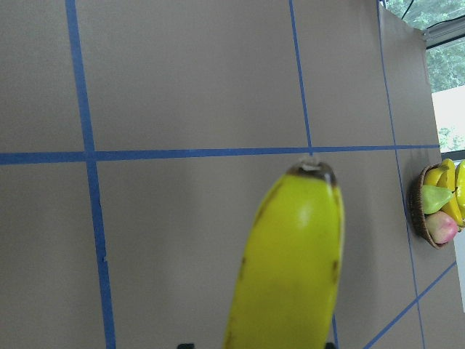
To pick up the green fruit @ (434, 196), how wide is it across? I'd estimate 6.8 cm.
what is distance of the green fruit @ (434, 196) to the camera 86.6 cm from the camera.
